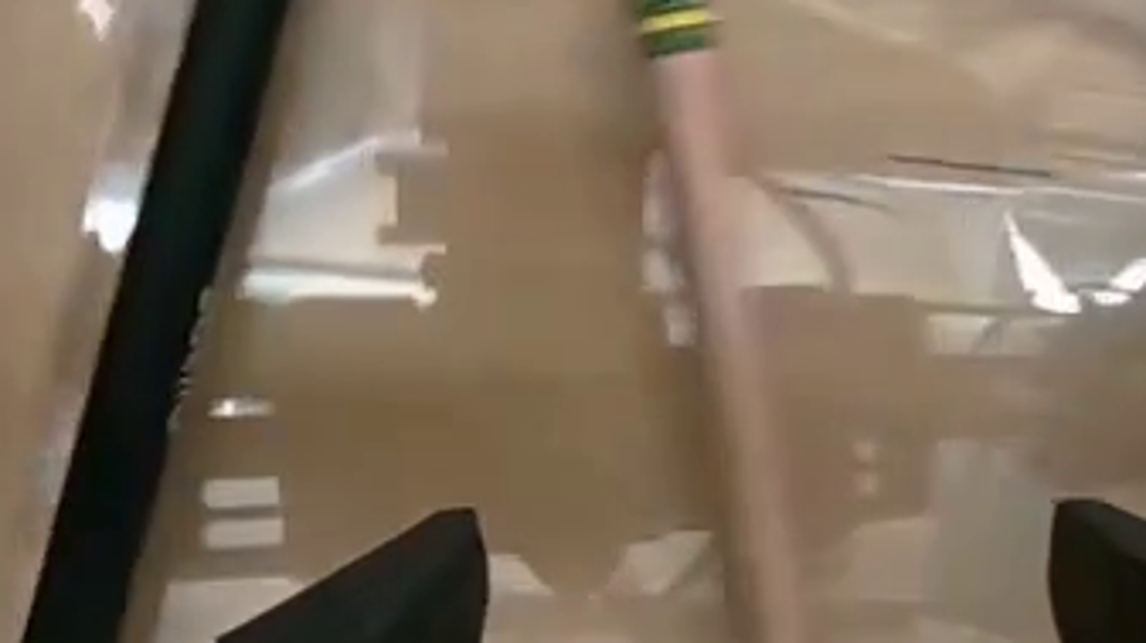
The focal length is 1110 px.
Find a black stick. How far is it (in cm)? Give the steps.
Position in the image: (178, 287)
Endpoints: (131, 238), (219, 262)
Size in the image = sqrt((219 - 131)**2 + (262 - 238)**2) = 91 px
Physical size ~ 1.1 cm
Depth = focal length * physical size / size in the image = 1110 * 1.1 / 91 = 13.4 cm
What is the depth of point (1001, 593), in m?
0.160
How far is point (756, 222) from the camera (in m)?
0.147
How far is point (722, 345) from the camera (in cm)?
14.6
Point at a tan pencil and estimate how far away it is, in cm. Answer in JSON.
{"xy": [756, 495], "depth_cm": 15.0}
